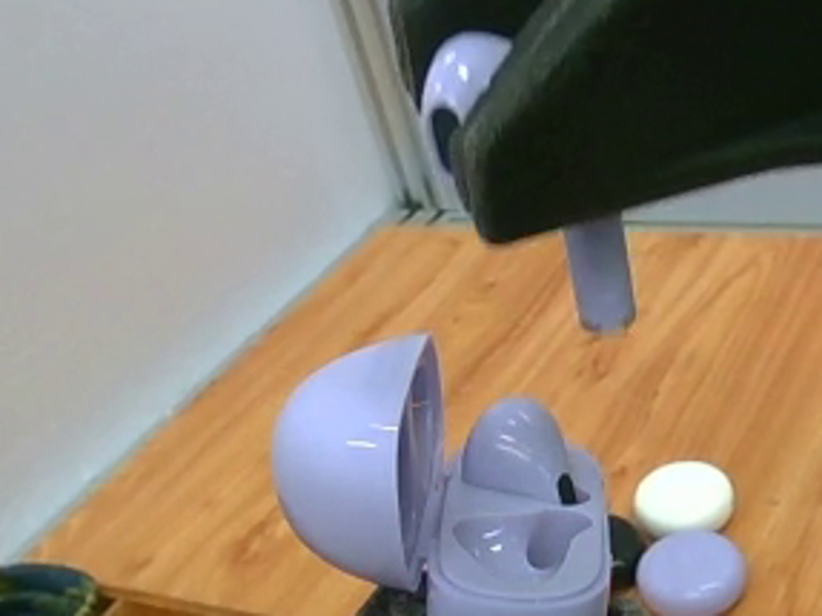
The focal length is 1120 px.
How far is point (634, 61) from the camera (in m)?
0.089
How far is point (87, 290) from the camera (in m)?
0.733
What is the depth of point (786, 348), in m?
0.658
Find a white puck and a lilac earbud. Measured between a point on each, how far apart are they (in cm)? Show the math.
White puck: at (688, 497), depth ≈ 54.4 cm
Lilac earbud: at (465, 61), depth ≈ 9.9 cm
Offset across the image ≈ 10.0 cm
Depth offset = 54.4 − 9.9 = 44.5 cm
Straight-line distance = √(offset across the image² + depth offset²) = √(10.0² + 44.5²) = 45.6 cm
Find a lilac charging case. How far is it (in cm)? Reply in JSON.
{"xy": [491, 531], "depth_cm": 12.7}
